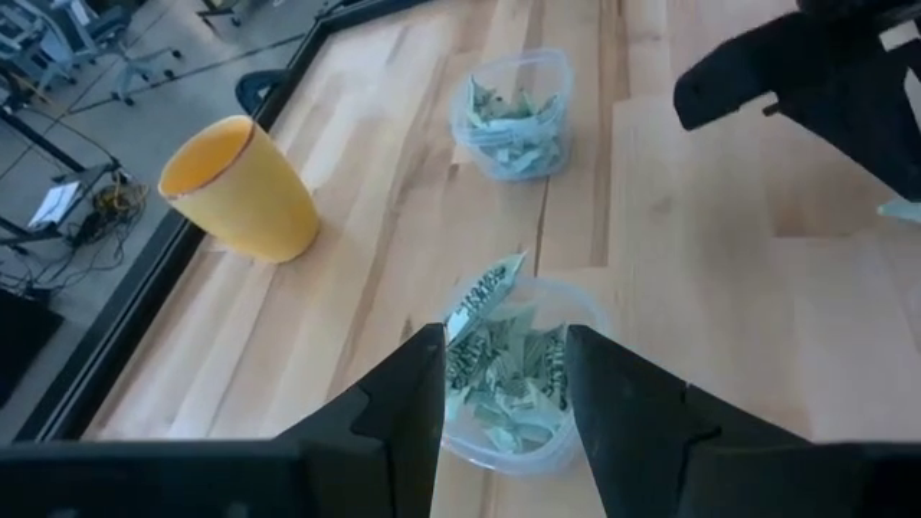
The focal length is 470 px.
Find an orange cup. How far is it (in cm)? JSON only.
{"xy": [232, 184], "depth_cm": 32.4}
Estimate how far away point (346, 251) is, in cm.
37.9
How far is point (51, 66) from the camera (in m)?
3.561
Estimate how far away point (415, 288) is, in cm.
32.8
